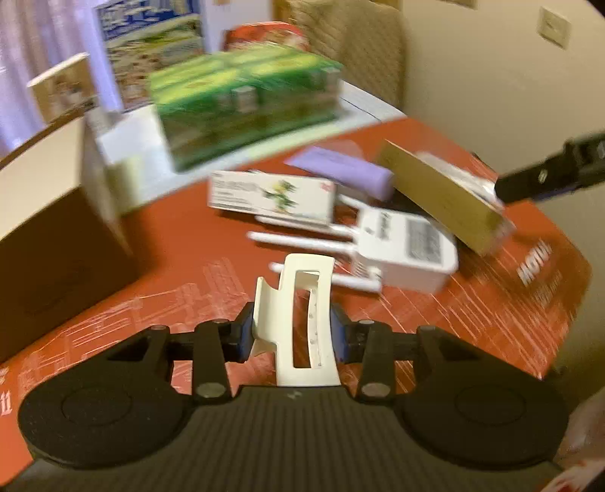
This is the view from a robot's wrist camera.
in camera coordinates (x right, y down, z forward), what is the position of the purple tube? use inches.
[2.4, -2.3, 9.6]
